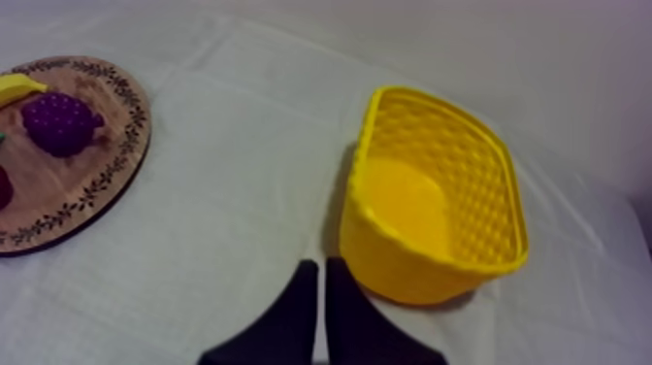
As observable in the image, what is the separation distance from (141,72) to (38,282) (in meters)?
0.30

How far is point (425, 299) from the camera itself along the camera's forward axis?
33.3cm

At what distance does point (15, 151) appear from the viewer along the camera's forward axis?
30.5cm

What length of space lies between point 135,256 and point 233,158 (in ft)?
0.51

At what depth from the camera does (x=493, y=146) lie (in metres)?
0.42

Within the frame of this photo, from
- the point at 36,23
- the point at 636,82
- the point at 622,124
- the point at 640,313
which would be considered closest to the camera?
the point at 36,23

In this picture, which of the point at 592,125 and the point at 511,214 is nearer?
the point at 511,214

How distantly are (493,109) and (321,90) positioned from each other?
32.2 cm

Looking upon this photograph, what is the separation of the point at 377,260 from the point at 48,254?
29.6 centimetres

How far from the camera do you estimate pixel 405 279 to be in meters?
0.30

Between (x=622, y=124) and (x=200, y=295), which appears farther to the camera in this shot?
(x=622, y=124)

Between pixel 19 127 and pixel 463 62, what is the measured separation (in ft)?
2.16

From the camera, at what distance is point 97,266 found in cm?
27.7

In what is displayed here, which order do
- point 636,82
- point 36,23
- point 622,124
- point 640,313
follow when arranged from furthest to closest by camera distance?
point 622,124 → point 636,82 → point 640,313 → point 36,23

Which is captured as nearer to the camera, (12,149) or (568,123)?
(12,149)

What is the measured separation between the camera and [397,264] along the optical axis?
0.29 meters

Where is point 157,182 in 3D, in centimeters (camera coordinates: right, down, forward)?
(-18.1, -0.1, 35.1)

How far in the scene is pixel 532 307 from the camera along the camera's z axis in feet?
1.33

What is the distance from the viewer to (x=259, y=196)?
382 millimetres

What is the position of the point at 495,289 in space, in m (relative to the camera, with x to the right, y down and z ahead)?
(0.187, 0.125, 0.406)

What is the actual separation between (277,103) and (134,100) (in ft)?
0.61

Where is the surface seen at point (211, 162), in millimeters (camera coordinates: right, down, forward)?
(-133, -22, 389)

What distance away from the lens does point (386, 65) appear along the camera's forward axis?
0.62m
